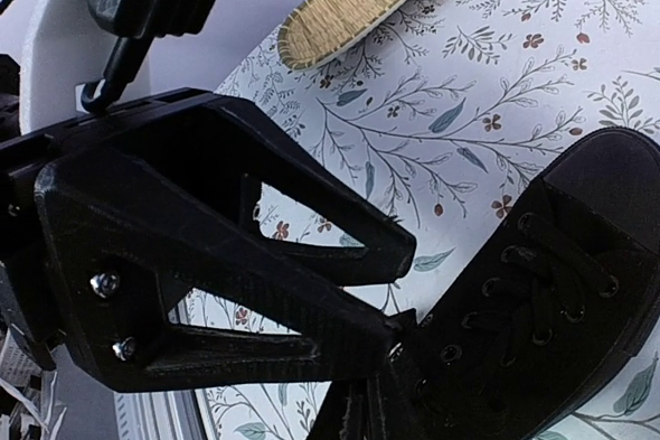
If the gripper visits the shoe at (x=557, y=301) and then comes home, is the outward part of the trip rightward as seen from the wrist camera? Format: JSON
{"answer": "yes"}
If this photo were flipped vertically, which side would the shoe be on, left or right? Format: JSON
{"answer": "right"}
